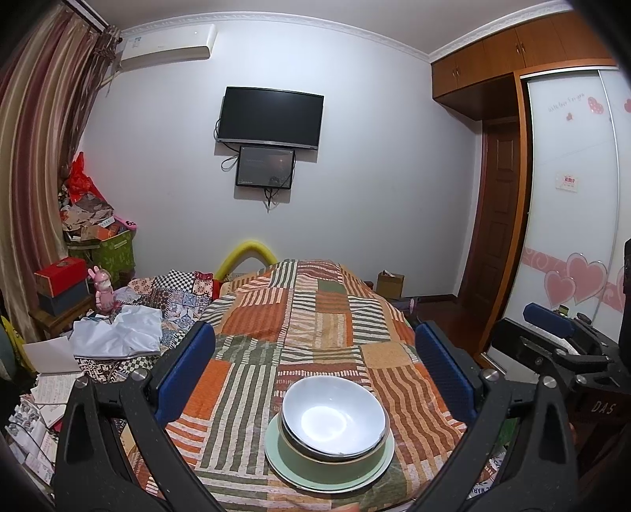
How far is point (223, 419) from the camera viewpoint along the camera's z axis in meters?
0.321

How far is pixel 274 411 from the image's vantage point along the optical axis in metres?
0.355

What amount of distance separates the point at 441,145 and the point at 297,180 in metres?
1.417

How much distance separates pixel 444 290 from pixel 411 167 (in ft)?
4.471

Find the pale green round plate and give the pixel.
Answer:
(276, 461)

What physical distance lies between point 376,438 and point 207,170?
1.794m

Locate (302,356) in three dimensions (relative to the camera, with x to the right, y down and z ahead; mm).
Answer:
(-33, 246, 548)

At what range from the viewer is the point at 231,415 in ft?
1.094

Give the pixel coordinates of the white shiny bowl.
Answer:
[333,420]

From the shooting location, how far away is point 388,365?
52.0 centimetres

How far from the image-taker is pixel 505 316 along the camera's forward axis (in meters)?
1.155

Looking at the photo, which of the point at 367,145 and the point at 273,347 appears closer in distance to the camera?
the point at 273,347

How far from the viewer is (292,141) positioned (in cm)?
157.4

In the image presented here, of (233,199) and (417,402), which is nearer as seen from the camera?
(417,402)

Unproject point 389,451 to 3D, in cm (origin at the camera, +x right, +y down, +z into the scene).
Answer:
(10.8, 29.0, 25.5)

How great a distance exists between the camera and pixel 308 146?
63.32 inches

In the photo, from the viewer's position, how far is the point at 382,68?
159.5 cm

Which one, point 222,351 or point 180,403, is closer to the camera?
point 180,403

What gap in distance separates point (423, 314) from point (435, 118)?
187.2cm
